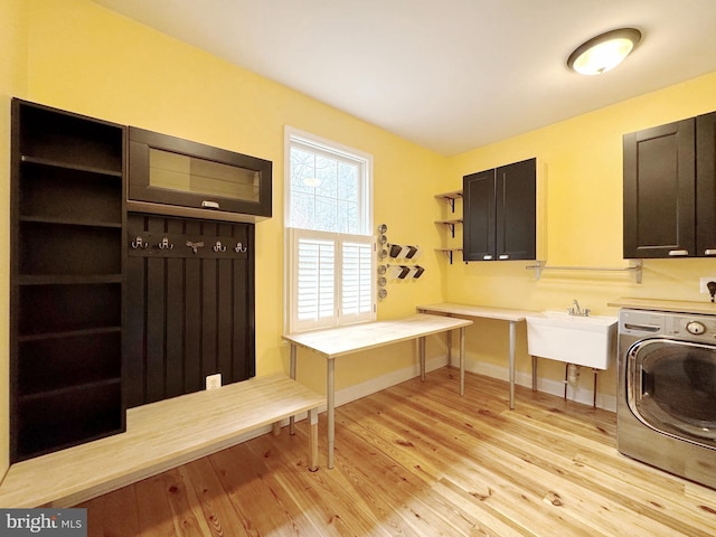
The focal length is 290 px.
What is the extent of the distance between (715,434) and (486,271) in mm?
2058

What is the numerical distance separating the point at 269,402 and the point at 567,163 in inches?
130

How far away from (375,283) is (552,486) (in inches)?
75.1

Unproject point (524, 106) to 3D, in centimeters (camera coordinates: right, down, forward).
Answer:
(147, -143, 255)

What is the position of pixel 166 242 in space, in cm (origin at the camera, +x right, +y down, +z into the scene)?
(-117, -16, 176)

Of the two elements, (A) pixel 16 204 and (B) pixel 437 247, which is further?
(B) pixel 437 247

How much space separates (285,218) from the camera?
229cm

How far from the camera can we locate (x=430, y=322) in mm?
2793

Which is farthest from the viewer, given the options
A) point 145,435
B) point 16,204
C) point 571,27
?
point 571,27

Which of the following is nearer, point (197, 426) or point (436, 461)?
point (197, 426)

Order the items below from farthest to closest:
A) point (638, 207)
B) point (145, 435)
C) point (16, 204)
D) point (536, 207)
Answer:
1. point (536, 207)
2. point (638, 207)
3. point (145, 435)
4. point (16, 204)

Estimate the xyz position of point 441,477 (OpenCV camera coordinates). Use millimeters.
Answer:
(500, 1252, 1725)

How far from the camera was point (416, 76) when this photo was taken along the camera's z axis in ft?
7.02

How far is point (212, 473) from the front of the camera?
5.74ft

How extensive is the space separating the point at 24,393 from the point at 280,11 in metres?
2.25

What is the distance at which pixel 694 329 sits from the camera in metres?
1.64

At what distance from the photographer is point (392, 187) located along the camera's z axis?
3.12m

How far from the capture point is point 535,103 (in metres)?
2.49

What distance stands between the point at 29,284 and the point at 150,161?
747 millimetres

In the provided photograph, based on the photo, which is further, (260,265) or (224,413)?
(260,265)

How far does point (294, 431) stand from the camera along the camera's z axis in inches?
87.0

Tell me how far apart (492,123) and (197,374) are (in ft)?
11.0

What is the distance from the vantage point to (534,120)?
278 centimetres
